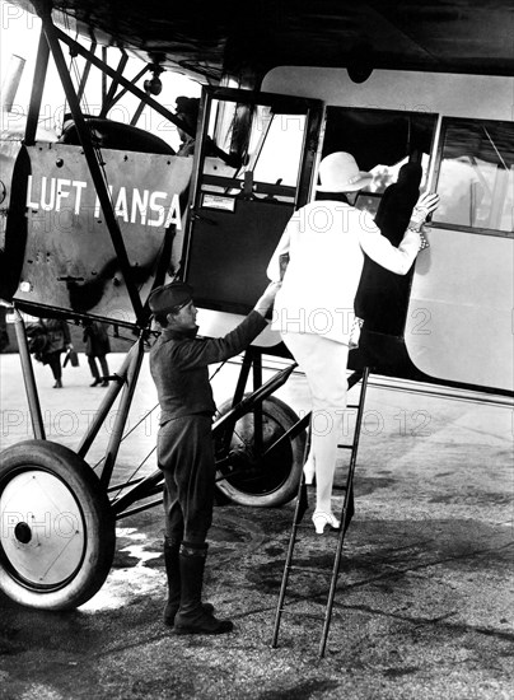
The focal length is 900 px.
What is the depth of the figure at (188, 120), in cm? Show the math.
Opposite edges: (188, 96), (184, 155)
Actual size ≈ 36.9 cm
Size in the image = √((188 - 184)² + (155 - 96)²) = 59 px
Depth = focal length × actual size / size in the image = 900 × 36.9 / 59 = 562.9 cm
